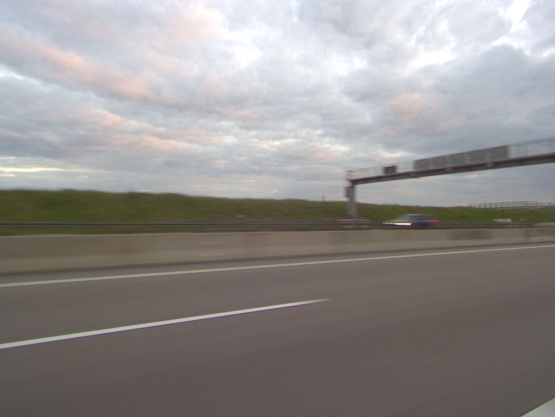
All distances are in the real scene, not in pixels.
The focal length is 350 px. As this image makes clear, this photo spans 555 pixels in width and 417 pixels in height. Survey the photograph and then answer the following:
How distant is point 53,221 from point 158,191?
10024 millimetres

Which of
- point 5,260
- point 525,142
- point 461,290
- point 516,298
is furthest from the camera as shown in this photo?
point 525,142

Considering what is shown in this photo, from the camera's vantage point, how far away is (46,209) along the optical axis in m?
27.3

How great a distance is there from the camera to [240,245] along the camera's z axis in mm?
10658

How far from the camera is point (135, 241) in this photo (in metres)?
9.06

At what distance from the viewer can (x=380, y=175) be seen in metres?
38.4

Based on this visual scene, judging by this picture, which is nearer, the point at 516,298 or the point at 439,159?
the point at 516,298

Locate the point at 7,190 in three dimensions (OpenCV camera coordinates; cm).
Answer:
(-2214, -139, 2801)

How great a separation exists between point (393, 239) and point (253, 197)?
3113cm

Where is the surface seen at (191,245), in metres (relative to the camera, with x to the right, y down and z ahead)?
(-2.46, 1.02, 9.81)

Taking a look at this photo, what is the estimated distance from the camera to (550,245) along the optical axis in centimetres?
1824

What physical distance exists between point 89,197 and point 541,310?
106 feet

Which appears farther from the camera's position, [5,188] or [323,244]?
[5,188]

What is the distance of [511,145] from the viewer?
27.4 metres

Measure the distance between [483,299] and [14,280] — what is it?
9.10 m

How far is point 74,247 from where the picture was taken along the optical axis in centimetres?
830

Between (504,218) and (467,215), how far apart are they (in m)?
7.91

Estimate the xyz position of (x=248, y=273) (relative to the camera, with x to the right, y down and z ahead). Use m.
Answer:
(-0.71, 1.52, 8.37)

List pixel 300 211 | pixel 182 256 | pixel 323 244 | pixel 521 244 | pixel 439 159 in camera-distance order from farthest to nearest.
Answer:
pixel 300 211, pixel 439 159, pixel 521 244, pixel 323 244, pixel 182 256

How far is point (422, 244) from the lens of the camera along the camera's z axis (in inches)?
599

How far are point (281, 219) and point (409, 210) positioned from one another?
2395 centimetres

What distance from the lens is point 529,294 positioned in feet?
22.1

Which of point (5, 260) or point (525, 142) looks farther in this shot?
point (525, 142)
